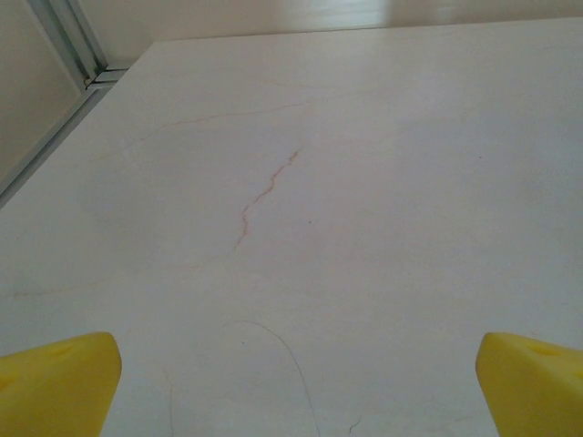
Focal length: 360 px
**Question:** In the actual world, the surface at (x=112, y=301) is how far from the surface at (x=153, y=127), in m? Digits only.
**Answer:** 0.167

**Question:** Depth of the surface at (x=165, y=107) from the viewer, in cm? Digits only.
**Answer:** 32.4

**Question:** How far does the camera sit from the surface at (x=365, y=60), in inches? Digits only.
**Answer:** 13.6

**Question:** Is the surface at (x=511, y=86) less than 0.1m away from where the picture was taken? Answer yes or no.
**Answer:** no

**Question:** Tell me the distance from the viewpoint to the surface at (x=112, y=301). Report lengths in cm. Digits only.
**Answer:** 19.1

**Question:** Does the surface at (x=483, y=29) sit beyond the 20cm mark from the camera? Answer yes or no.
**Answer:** yes

